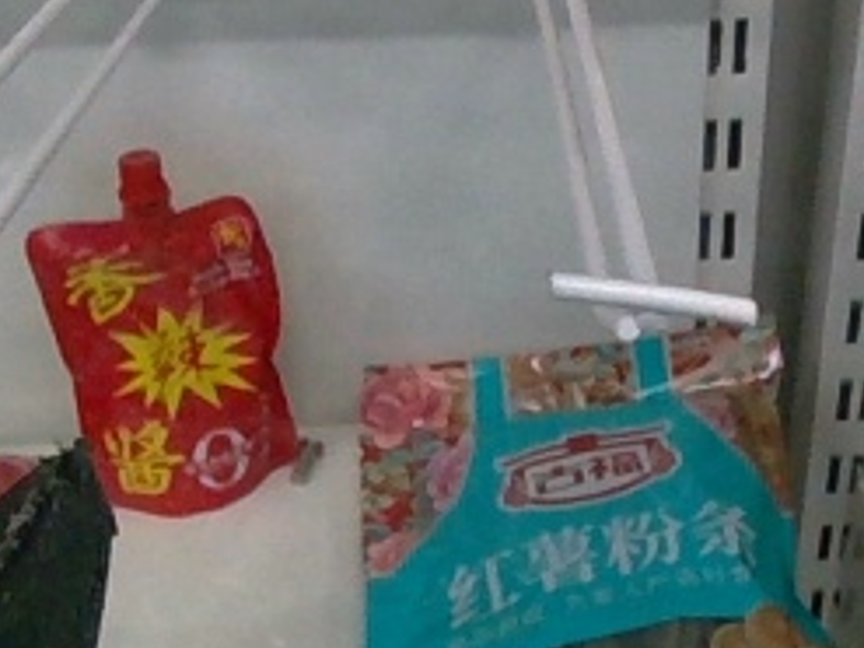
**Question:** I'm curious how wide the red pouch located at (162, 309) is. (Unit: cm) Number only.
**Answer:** 9

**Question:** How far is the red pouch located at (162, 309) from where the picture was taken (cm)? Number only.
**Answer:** 60

